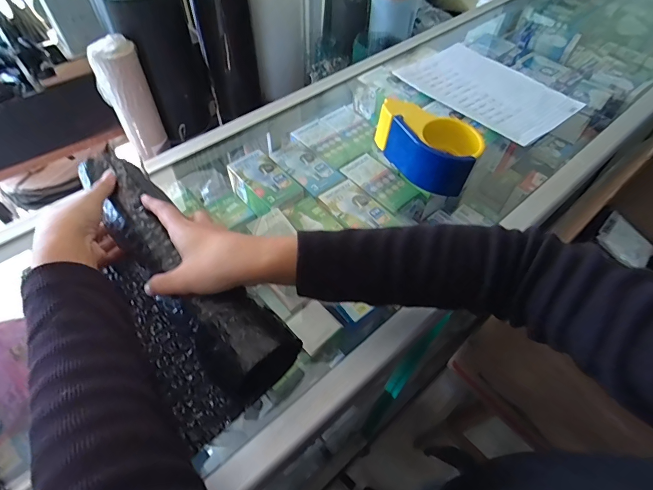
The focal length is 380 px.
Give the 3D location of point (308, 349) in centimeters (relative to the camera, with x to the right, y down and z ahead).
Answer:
(-2.3, 13.4, 48.1)

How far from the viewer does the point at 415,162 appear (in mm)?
451

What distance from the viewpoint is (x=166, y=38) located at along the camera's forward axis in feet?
3.72

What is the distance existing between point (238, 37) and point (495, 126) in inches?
40.12

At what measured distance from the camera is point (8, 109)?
1.21 meters

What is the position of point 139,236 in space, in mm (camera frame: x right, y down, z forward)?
(-171, -7, 341)

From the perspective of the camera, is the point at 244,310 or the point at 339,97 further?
the point at 339,97

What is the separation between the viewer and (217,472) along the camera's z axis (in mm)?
289

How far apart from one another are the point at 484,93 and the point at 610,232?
0.39 metres

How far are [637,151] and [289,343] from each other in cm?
70.2

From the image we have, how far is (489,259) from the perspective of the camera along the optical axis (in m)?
0.29

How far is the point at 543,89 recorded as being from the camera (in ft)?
2.12

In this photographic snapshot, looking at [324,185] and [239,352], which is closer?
[239,352]

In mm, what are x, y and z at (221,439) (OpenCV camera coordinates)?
(-85, 156, 300)

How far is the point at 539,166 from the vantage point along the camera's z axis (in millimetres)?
725

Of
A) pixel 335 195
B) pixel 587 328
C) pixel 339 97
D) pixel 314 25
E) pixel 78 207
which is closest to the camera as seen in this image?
pixel 587 328

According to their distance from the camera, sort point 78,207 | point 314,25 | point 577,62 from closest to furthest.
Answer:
point 78,207, point 577,62, point 314,25

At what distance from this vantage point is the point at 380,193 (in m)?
0.56

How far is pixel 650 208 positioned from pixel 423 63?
51.6 centimetres

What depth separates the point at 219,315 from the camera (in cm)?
29.1

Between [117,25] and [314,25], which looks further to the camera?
[314,25]

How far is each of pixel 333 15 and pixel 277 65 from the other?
0.42 m

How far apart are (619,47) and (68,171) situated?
6.630ft
